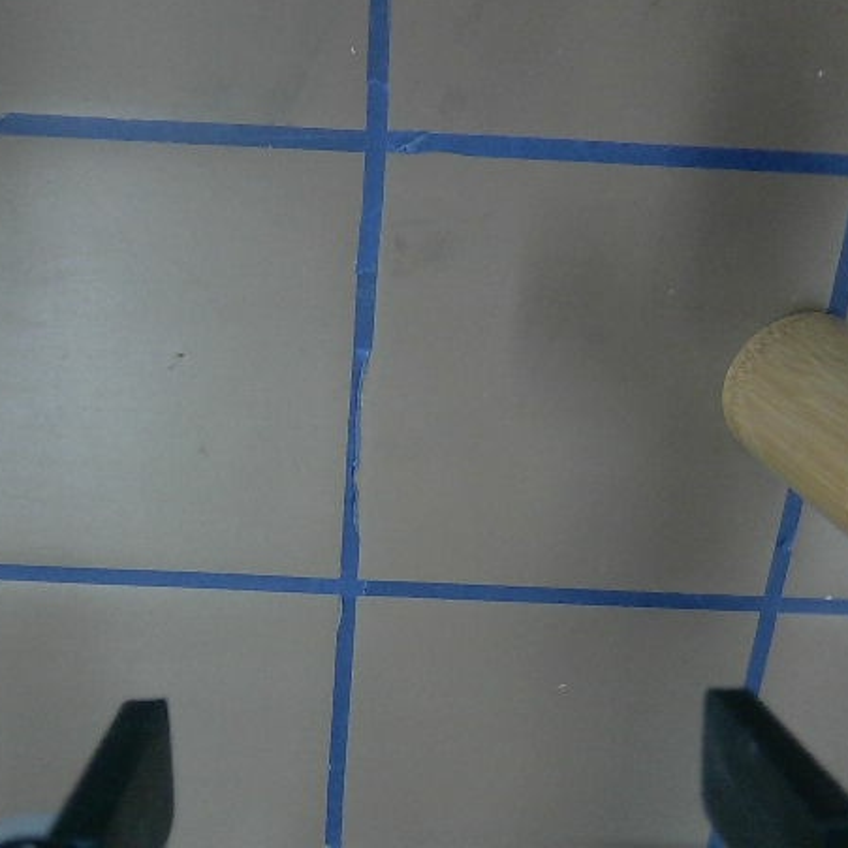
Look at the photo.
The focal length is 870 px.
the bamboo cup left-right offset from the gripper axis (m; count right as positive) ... 0.179
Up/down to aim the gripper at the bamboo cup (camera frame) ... up
